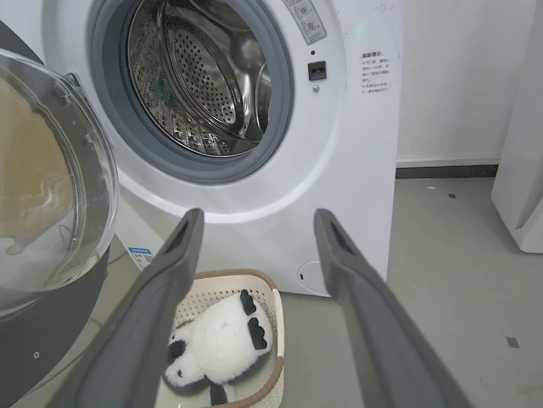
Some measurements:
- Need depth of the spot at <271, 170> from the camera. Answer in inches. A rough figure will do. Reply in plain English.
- The camera is separated from the spot at <271, 170> by 18in.
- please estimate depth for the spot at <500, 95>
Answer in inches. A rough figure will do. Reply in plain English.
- The range from the camera to the spot at <500, 95> is 29in.
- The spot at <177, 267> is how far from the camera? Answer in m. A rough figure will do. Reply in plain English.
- The spot at <177, 267> is at a depth of 0.08m.
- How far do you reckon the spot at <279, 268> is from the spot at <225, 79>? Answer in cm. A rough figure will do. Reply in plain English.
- A string stretched from the spot at <279, 268> to the spot at <225, 79> would measure 53cm.
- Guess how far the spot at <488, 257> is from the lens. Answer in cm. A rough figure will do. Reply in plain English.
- From the lens, the spot at <488, 257> is about 66cm away.
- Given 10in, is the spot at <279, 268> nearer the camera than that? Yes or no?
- No
